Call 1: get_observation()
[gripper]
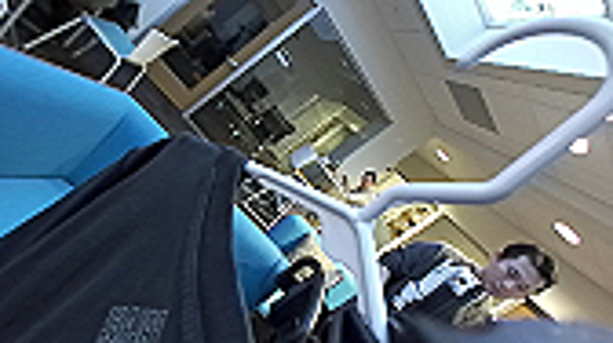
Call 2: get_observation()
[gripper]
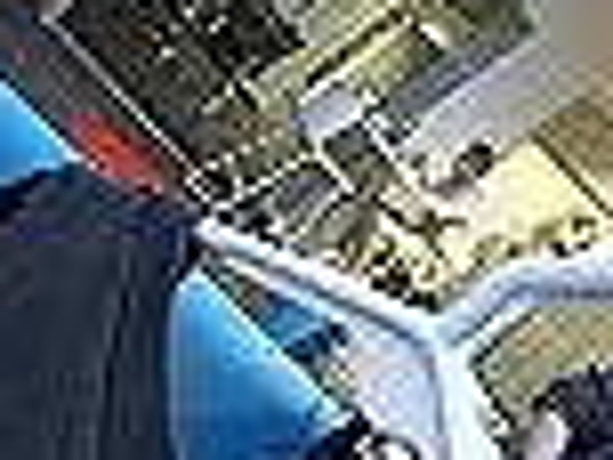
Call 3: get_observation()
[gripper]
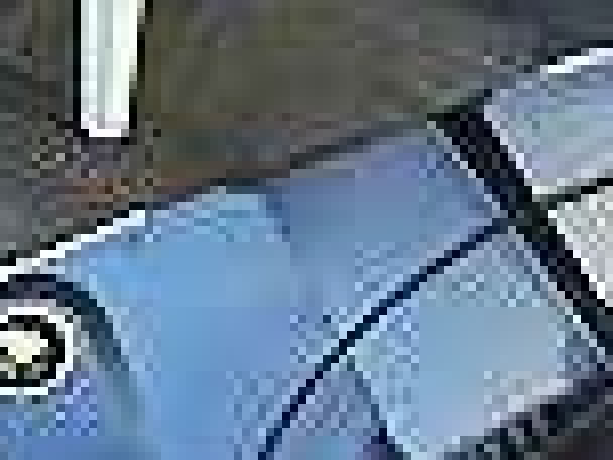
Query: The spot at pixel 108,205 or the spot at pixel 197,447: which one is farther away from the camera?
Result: spot at pixel 108,205
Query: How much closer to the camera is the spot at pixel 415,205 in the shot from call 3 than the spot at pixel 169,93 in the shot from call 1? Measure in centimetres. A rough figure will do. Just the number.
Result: 295
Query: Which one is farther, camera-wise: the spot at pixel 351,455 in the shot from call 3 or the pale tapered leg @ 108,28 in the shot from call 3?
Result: pale tapered leg @ 108,28 in the shot from call 3
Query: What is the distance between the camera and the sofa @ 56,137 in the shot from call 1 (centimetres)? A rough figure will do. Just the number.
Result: 91
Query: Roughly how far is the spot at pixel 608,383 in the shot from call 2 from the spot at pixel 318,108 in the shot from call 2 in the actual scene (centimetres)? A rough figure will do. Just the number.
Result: 235
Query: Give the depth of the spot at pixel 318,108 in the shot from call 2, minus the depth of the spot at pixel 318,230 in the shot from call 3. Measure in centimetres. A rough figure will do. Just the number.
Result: 294
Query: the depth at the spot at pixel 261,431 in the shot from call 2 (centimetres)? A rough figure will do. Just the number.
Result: 123
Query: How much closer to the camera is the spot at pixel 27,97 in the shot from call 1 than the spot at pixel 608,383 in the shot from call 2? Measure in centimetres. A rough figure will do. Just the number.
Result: 58
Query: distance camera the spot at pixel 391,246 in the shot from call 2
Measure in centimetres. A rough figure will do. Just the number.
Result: 354
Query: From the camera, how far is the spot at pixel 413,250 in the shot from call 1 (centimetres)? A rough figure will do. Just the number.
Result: 145
